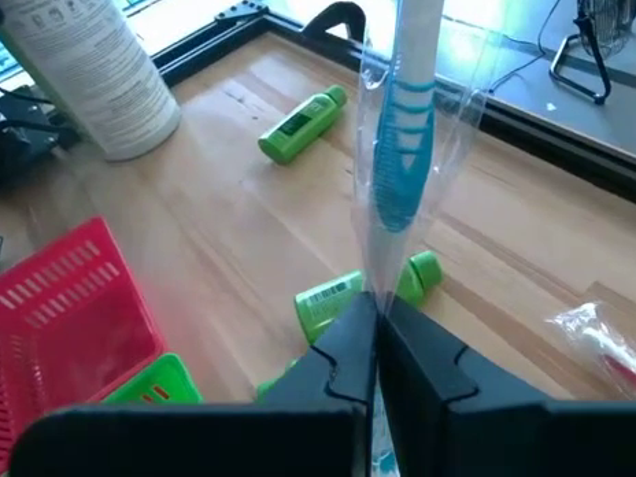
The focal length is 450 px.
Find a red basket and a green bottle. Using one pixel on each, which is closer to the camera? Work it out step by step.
Red basket: pixel (56, 326), depth ≈ 35.2 cm
Green bottle: pixel (315, 114), depth ≈ 42.1 cm
Comparison: 35.2 < 42.1
Closer to the camera: red basket
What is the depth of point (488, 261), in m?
0.304
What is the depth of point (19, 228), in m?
0.452
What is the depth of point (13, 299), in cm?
33.0
